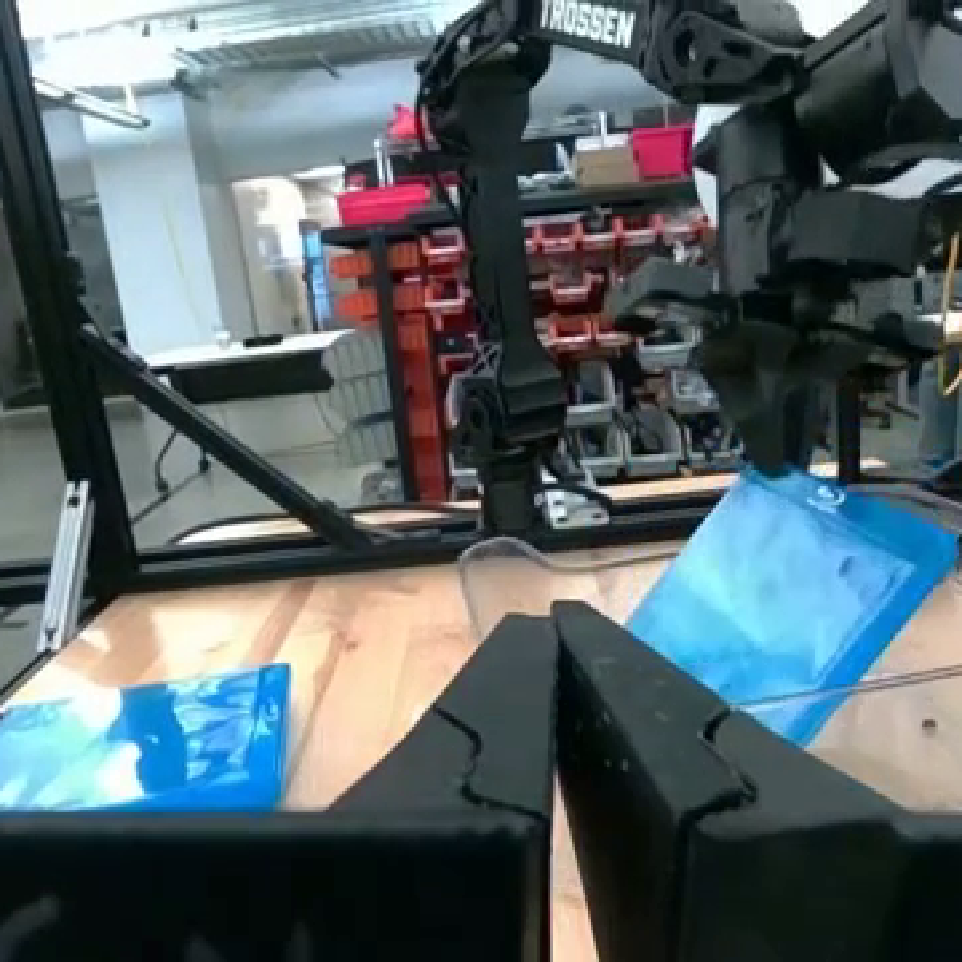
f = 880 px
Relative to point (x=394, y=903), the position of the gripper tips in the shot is higher.
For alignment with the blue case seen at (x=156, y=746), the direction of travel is left.
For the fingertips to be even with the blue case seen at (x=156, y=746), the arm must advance 11.0 inches.
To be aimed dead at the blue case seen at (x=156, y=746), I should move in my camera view down.
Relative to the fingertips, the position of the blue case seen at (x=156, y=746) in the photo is lower.
